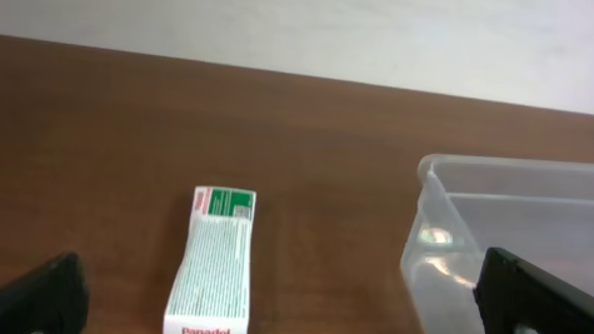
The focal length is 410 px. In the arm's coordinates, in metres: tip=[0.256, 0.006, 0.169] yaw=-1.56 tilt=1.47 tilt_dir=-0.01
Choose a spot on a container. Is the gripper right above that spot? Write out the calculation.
Container: at (589, 219)
Where the gripper would land: below the picture
Gap right in the picture ~ 0.280 m
Gap up in the picture ~ 0.187 m
Picture right, in the arm's axes = (cos(yaw), sin(yaw)) = (cos(-1.56), sin(-1.56)) = (0.011, -1.000)
Picture up, in the arm's axes = (-sin(yaw), cos(yaw)) = (1.000, 0.011)
Move = gap right * picture right + gap up * picture up = 0.280 * (0.011, -1.000) + 0.187 * (1.000, 0.011) = (0.190, -0.278) m
Goal = tip + move = (0.256, 0.006) + (0.190, -0.278) = (0.446, -0.272) m
Length of the move = sqrt(0.190**2 + (-0.278)**2) = 0.337 m
Lined up (within 0.02 m)? 0.337 >= 0.02, so no
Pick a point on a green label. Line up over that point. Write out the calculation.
Green label: at (230, 202)
Where the gripper would land: below the picture
Gap right in the picture ~ -0.023 m
Gap up in the picture ~ 0.182 m
Picture right, in the arm's axes = (cos(yaw), sin(yaw)) = (cos(-1.56), sin(-1.56)) = (0.011, -1.000)
Picture up, in the arm's axes = (-sin(yaw), cos(yaw)) = (1.000, 0.011)
Move = gap right * picture right + gap up * picture up = -0.023 * (0.011, -1.000) + 0.182 * (1.000, 0.011) = (0.182, 0.025) m
Goal = tip + move = (0.256, 0.006) + (0.182, 0.025) = (0.438, 0.031) m
Length of the move = sqrt(0.182**2 + 0.025**2) = 0.184 m
Lined up before moving (within 0.02 m)? 0.184 >= 0.02, so no
